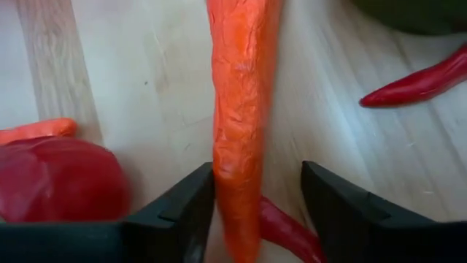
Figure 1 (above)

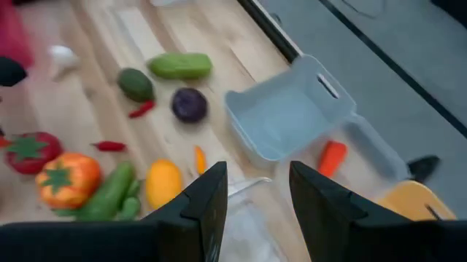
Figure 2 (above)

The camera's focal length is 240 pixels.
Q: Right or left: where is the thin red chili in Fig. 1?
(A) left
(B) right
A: (B) right
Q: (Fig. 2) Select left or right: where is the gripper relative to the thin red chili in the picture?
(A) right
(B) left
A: (A) right
